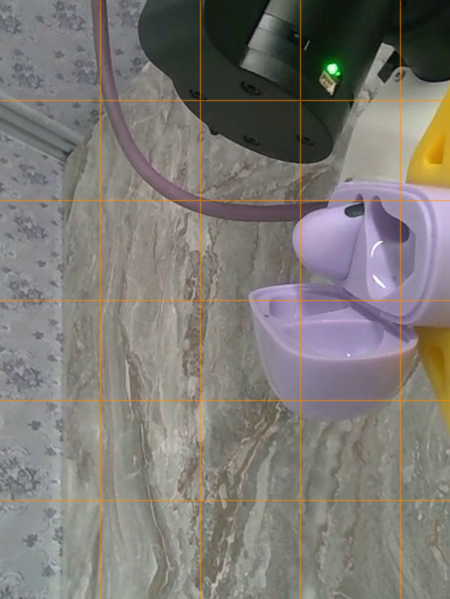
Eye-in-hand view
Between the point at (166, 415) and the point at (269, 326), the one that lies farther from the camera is the point at (166, 415).
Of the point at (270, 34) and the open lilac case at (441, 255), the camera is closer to the open lilac case at (441, 255).
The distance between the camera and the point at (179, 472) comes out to 16.3 inches.
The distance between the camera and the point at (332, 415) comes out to 3.0 inches.
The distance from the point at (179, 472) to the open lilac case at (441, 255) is 15.1 inches.
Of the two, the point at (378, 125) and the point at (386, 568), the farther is the point at (386, 568).
